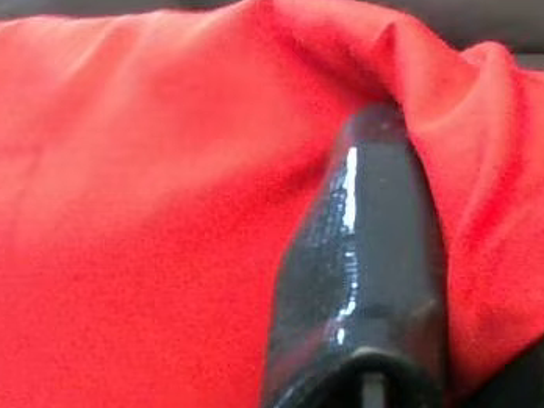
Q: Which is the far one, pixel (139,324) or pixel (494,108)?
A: Pixel (139,324).
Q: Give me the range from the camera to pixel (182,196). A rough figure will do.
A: Approximately 0.10m.
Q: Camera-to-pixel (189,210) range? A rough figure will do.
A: Approximately 0.10m.
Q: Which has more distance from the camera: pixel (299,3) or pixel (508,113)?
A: Pixel (299,3).
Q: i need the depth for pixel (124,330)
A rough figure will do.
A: Approximately 0.09m.
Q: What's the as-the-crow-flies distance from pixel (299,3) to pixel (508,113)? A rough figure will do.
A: Approximately 0.05m.
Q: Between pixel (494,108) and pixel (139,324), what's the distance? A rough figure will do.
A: Approximately 0.06m.
